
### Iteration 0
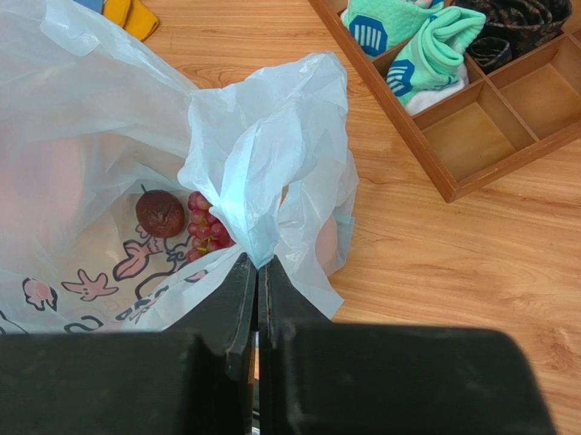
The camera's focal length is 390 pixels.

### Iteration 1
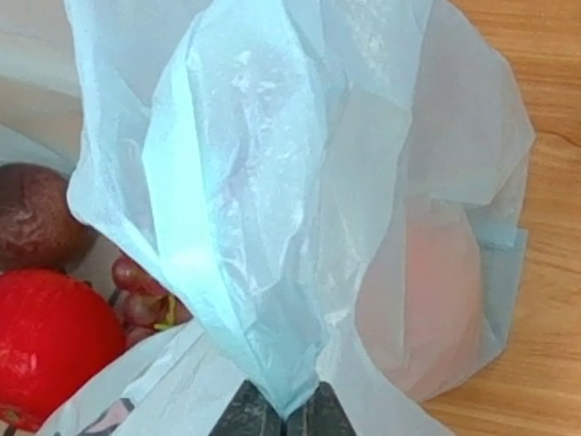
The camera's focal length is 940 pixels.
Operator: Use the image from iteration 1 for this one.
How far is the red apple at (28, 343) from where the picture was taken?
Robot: roughly 41.1 cm

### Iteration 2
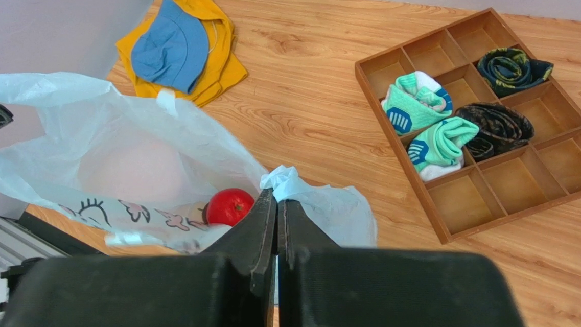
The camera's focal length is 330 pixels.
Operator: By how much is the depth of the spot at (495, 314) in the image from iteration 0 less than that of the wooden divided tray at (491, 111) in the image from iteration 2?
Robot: 11.2 cm
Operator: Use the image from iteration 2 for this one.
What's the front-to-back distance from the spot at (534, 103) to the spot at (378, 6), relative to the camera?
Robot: roughly 14.6 cm
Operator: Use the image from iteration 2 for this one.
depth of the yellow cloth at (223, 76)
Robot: roughly 72.2 cm
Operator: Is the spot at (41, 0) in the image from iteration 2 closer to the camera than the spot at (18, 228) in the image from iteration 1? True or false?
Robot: false
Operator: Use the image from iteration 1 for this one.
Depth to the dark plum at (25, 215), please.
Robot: roughly 44.1 cm
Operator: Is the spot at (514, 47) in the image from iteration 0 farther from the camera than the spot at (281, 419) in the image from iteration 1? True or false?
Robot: true
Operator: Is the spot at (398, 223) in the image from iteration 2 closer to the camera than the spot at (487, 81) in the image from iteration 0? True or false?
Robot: false
